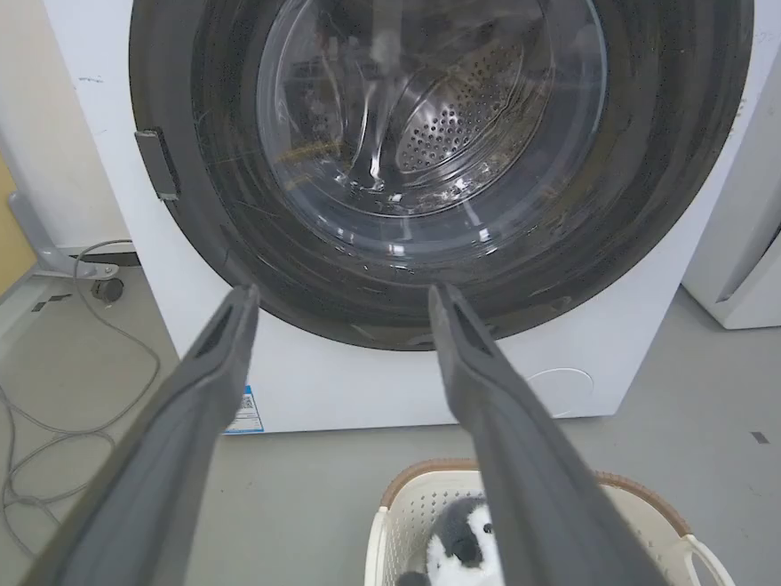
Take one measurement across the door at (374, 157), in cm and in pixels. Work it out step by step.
Actual size: about 48.2 cm
Endpoints: (143, 157), (717, 157)
Apparent size = 717 - 143 = 574 px
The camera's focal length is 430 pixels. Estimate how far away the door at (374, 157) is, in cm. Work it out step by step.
Distance from the camera = focal length * actual size / apparent size = 430 * 48.2 / 574 = 36.1 cm
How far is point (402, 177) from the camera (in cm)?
46.2
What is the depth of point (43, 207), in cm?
100.3
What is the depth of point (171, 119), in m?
0.347
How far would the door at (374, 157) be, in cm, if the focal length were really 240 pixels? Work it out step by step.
Distance from the camera = focal length * actual size / apparent size = 240 * 48.2 / 574 = 20.2 cm
